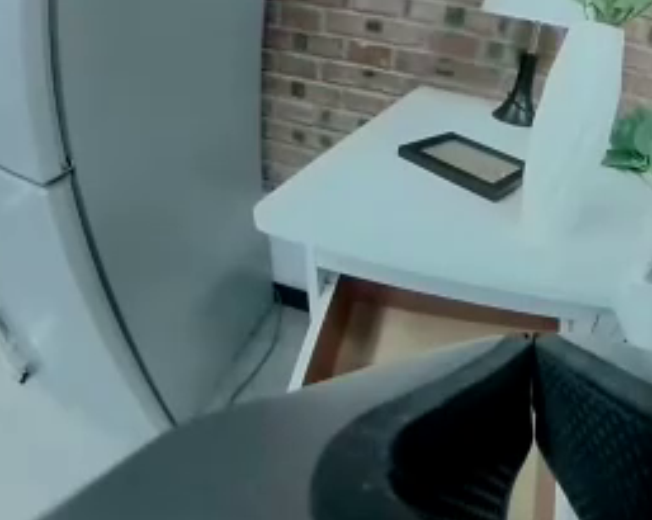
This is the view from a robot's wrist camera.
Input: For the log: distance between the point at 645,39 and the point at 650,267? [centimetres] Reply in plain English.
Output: distance from the point at 645,39 to the point at 650,267 is roughly 78.7 centimetres
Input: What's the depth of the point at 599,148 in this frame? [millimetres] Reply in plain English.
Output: In this image, the depth of the point at 599,148 is roughly 260 millimetres.
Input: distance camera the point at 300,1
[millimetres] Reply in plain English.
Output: Along the camera's viewing axis, the point at 300,1 is 821 millimetres out.
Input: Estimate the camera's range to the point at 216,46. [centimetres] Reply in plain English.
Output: Seen from the camera, the point at 216,46 lies at a depth of 73.5 centimetres.
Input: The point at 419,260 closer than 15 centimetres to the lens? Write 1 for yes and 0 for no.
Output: 0
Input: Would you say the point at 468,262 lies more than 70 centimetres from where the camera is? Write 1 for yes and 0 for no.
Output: 0
